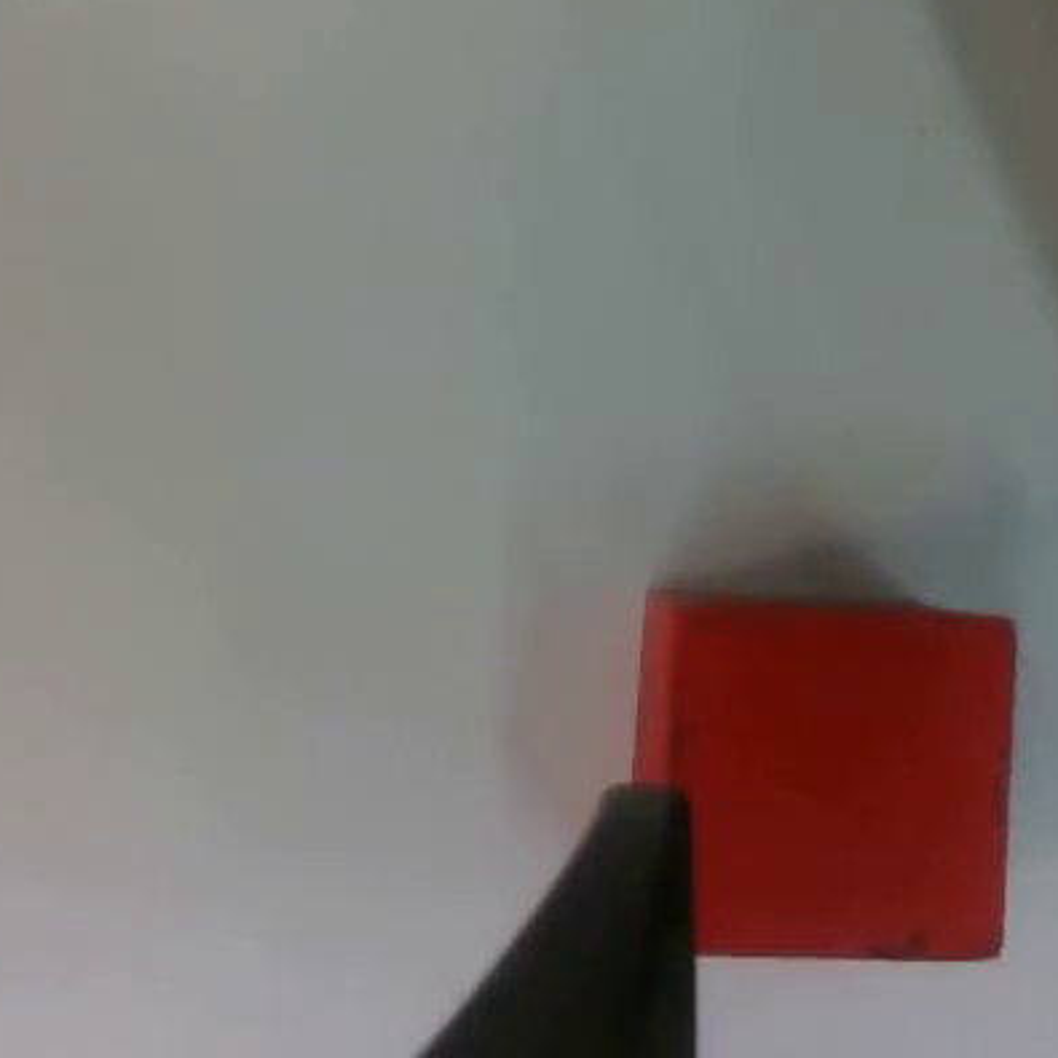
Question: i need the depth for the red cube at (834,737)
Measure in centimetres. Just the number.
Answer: 22.4

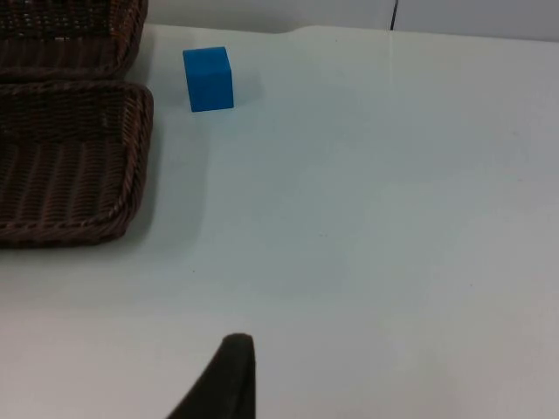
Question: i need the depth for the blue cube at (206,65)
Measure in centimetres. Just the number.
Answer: 58.3

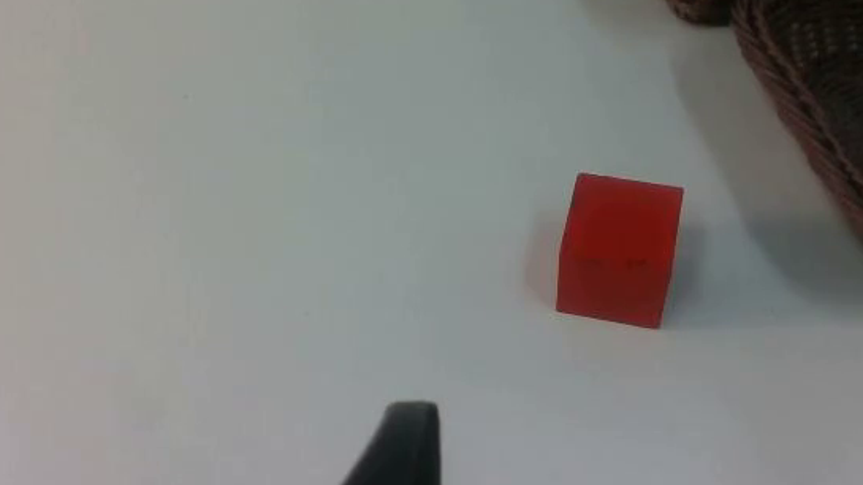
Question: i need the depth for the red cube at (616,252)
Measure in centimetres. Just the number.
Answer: 42.3

